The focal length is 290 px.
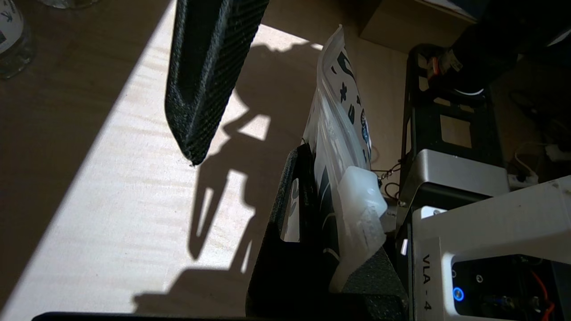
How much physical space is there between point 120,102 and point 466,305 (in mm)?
445

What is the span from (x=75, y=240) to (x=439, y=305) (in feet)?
1.113

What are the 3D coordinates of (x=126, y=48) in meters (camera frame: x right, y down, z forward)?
(-0.137, -0.098, 0.243)

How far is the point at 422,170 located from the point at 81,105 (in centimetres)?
39.1

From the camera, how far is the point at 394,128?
4.278 ft

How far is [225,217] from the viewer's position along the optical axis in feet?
0.697

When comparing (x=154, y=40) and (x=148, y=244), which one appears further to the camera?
(x=154, y=40)

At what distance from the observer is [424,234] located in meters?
0.362

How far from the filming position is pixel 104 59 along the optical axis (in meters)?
0.234

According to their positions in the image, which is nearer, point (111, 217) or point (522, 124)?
point (111, 217)

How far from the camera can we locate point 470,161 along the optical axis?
422mm

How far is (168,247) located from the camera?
0.639 feet

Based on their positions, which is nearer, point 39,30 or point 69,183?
point 69,183

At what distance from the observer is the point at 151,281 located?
0.184 m

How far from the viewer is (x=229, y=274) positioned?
19.9 cm

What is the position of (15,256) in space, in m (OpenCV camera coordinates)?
(-0.162, 0.054, 0.171)

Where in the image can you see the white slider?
[362,195]
